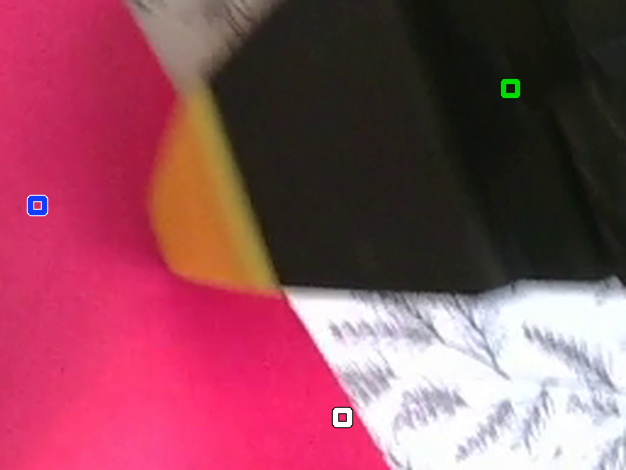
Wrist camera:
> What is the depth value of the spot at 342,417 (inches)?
around 7.6 inches
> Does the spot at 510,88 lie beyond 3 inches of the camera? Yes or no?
yes
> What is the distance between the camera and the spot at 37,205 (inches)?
around 6.8 inches
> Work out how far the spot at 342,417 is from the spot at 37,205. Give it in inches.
around 2.9 inches
